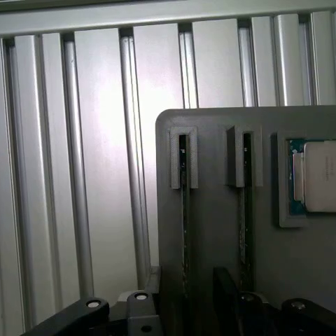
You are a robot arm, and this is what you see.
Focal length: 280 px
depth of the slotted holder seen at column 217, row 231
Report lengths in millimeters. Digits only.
173
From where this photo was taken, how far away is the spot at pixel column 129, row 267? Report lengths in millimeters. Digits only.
186
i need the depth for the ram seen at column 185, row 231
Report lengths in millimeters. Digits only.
166
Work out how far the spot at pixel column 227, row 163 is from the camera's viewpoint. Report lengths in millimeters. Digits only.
173
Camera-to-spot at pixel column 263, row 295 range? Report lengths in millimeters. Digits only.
174
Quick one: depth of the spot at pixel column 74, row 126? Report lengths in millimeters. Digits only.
188
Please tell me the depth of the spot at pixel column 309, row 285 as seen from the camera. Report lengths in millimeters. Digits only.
173
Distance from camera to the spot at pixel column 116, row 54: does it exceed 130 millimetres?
Yes.
